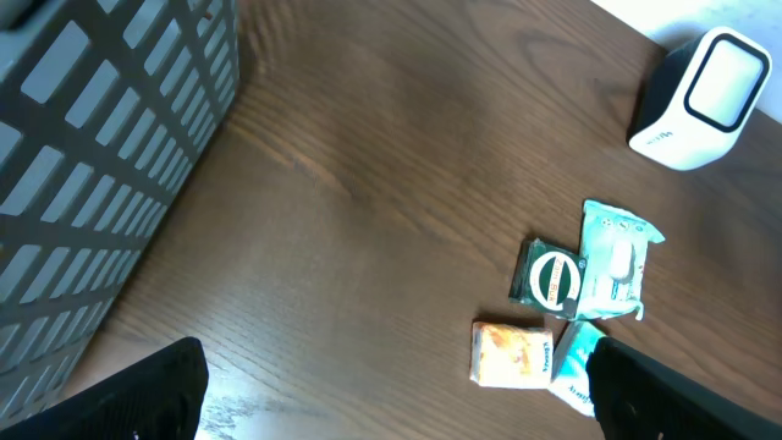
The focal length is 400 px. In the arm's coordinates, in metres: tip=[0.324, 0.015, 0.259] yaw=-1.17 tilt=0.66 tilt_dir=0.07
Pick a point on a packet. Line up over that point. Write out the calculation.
Packet: pixel (617, 234)
Where the gripper would land: (317, 306)
Error right in the image ≈ 0.301 m
Error up in the image ≈ 0.075 m
Image right, in the arm's axes = (cos(yaw), sin(yaw)) = (cos(-1.17), sin(-1.17)) = (0.390, -0.921)
Image up, in the arm's axes = (-sin(yaw), cos(yaw)) = (0.921, 0.390)
Move = error right × image right + error up × image up = 0.301 × (0.390, -0.921) + 0.075 × (0.921, 0.390) = (0.186, -0.248) m
Target = tip + move = (0.324, 0.015) + (0.186, -0.248) = (0.510, -0.233) m
Length of the move = √(0.186² + (-0.248)²) = 0.310 m
Lined up before the move (within 0.02 m)? 0.310 ≥ 0.02, so no
